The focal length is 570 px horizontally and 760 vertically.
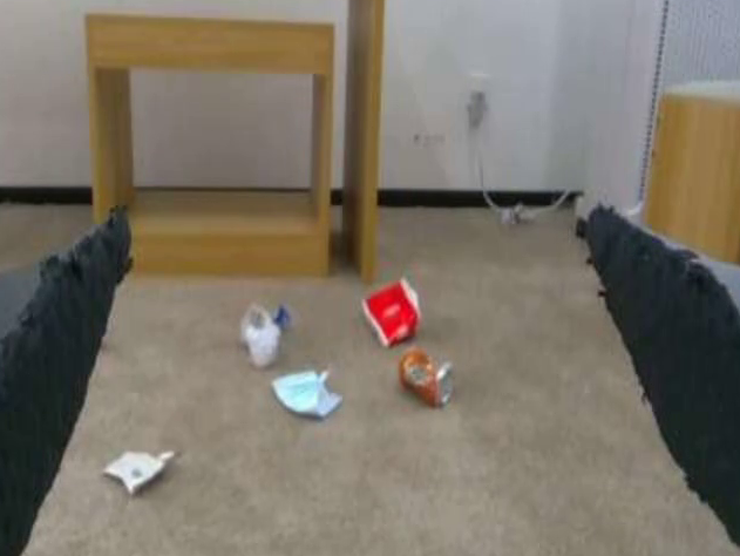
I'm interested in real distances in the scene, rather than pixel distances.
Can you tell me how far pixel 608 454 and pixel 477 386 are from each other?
0.742 ft

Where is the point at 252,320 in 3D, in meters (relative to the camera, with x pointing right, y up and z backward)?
(-0.231, -0.062, -1.079)

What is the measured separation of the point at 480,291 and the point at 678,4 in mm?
763

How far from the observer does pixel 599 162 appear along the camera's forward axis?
5.744ft

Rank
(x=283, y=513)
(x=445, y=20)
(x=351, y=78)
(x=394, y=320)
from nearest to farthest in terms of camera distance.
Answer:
(x=283, y=513) → (x=394, y=320) → (x=351, y=78) → (x=445, y=20)

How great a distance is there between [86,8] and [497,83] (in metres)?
1.423

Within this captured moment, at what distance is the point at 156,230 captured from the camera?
52.79 inches

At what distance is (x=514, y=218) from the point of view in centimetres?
197.8

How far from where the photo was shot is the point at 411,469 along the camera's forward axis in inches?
33.21

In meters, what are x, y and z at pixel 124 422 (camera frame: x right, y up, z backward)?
(-0.388, -0.172, -0.859)

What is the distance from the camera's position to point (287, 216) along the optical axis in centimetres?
150.4

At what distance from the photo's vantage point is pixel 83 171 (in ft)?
5.891

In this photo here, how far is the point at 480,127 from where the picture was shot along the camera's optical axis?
80.87 inches

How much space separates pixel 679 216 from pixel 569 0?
955 mm

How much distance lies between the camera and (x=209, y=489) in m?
0.761

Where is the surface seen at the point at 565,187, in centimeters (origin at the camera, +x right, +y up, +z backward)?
(72.7, 26.0, -216.6)

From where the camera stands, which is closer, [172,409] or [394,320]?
[172,409]

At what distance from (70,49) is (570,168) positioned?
1.794 meters

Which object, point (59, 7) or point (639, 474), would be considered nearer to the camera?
point (639, 474)

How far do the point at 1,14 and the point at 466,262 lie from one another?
1565 millimetres

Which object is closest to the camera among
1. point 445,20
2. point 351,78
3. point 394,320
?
point 394,320

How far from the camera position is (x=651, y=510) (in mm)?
822

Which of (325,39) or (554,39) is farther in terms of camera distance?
(554,39)
